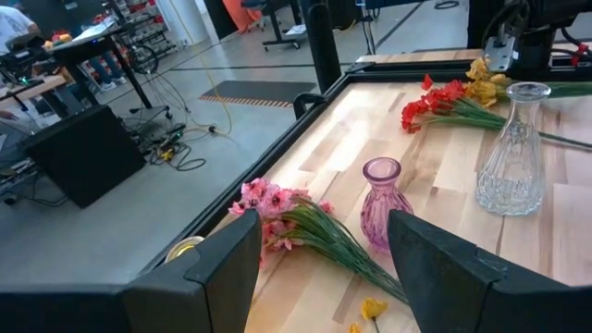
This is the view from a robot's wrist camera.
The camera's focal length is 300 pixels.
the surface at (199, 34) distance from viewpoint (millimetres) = 5253
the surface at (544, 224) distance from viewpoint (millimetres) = 320
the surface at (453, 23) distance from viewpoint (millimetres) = 3203
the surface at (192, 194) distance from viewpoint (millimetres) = 2045
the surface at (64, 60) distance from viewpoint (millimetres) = 2488
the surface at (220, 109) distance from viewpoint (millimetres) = 3058
